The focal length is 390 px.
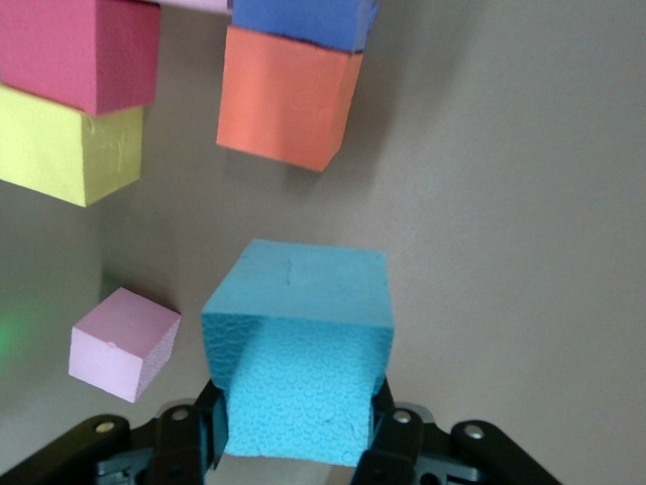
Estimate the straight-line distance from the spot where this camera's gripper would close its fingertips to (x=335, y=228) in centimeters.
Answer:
14.6

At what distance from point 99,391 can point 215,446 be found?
38.2 cm

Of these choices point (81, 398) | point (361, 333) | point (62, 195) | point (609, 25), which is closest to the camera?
point (361, 333)

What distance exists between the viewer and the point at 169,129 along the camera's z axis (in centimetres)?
27.7

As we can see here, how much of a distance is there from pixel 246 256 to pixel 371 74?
0.148 metres

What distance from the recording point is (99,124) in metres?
0.235

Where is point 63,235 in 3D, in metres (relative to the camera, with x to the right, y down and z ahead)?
(-0.229, -0.009, 0.337)

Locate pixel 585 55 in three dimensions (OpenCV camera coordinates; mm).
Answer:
(143, -106, 214)

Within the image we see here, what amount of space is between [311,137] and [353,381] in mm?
127

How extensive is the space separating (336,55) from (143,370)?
275mm

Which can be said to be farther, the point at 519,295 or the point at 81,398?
the point at 81,398

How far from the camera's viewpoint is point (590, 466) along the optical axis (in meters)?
0.345

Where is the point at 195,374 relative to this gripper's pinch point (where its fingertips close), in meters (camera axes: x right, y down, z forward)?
(-0.119, 0.064, 0.222)

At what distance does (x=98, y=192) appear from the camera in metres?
0.254

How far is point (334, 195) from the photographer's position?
277 mm

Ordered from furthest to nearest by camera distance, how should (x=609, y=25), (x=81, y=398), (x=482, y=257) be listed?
(x=81, y=398), (x=482, y=257), (x=609, y=25)

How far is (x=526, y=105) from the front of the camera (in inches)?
9.06

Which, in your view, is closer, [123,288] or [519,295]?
[519,295]

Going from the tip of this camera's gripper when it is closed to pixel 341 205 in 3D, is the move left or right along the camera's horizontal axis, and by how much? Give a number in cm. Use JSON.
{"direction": "right", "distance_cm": 2.1}

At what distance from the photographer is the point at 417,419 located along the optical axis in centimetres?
11.5

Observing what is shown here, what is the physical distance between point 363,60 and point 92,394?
0.443 meters

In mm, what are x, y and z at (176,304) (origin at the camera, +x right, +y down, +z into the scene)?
(-134, 52, 349)

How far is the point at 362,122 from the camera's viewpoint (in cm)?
25.1

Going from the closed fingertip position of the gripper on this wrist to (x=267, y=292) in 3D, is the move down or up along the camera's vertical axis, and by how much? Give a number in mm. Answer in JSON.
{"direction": "up", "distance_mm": 47}

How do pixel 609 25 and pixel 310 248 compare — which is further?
pixel 609 25

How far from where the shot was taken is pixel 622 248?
0.257 metres

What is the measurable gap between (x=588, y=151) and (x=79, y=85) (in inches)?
11.73
